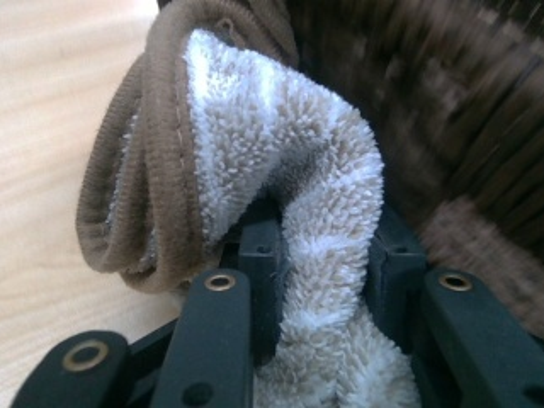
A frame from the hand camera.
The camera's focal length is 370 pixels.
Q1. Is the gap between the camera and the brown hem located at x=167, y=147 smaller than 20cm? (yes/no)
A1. yes

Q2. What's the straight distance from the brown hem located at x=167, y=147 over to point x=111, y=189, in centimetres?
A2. 3.4

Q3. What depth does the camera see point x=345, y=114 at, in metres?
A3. 0.081

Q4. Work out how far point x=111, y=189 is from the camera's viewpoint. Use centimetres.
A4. 10.2

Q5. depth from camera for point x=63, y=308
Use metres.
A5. 0.145

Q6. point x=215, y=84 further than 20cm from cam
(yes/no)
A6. no

